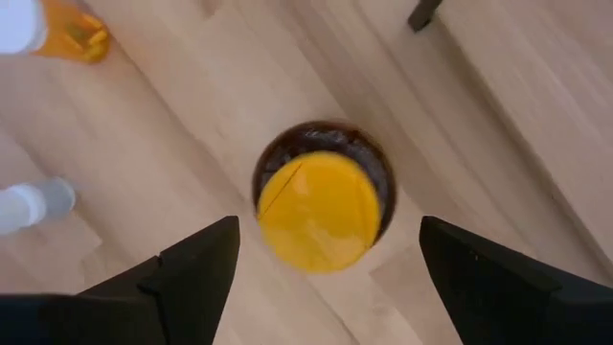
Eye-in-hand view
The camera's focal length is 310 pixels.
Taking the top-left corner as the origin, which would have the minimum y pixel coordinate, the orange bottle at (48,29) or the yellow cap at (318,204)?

the orange bottle

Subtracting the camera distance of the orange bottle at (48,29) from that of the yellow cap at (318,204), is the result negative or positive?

negative

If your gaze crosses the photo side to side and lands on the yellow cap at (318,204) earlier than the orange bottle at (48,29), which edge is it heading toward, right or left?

left

